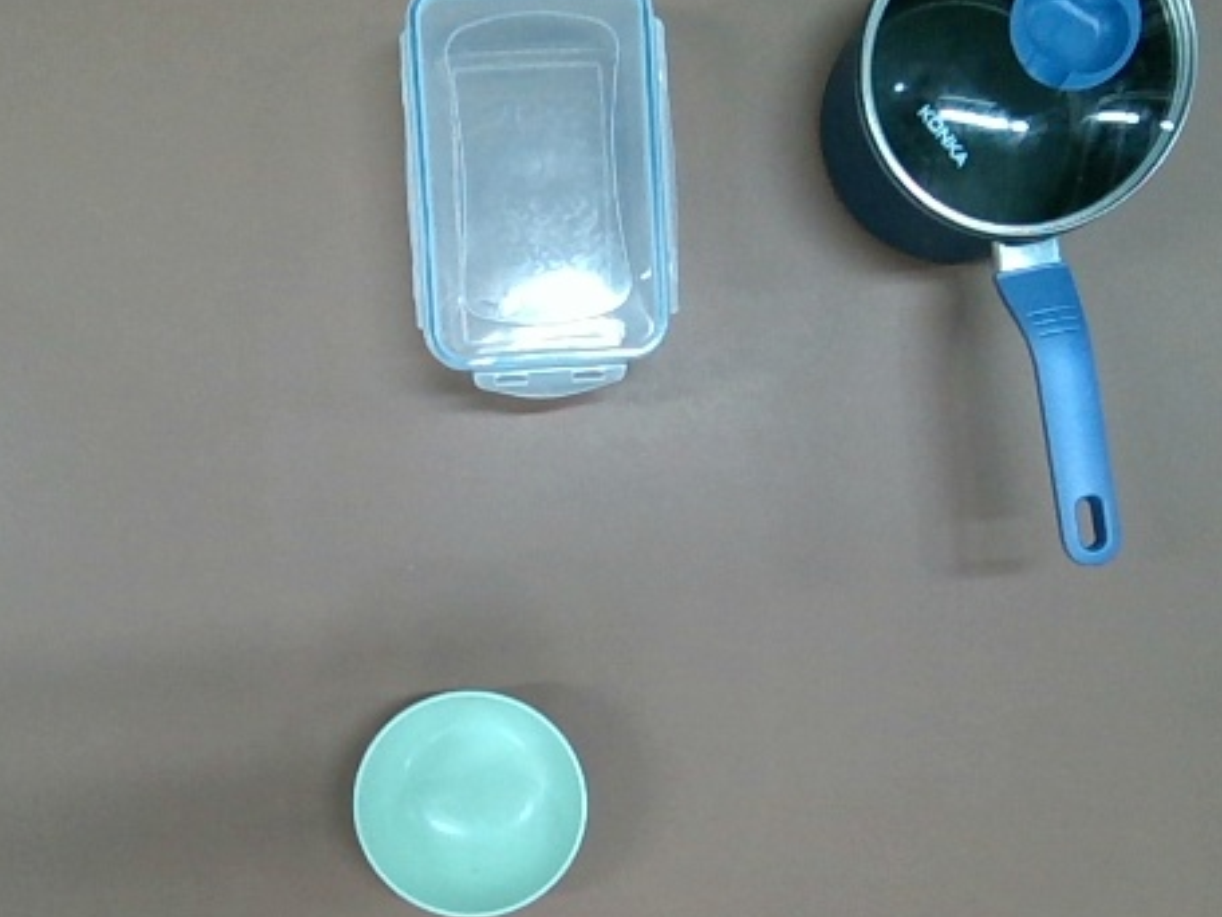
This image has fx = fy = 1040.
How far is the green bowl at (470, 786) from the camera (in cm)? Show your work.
Physical size ≈ 13.8 cm
Edge pixels: (355, 805), (585, 805)
Apparent size = 585 − 355 = 230 px
Depth = focal length × physical size / apparent size = 1040 × 13.8 / 230 = 62.4 cm
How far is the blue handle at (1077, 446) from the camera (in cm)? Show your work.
Physical size ≈ 16.1 cm
Edge pixels: (1032, 266), (1107, 562)
Apparent size = √((1107 − 1032)² + (562 − 266)²) = 305 px
Depth = focal length × physical size / apparent size = 1040 × 16.1 / 305 = 54.9 cm
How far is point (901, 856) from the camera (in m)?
0.648
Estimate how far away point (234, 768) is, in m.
0.647
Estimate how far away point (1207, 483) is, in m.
0.623
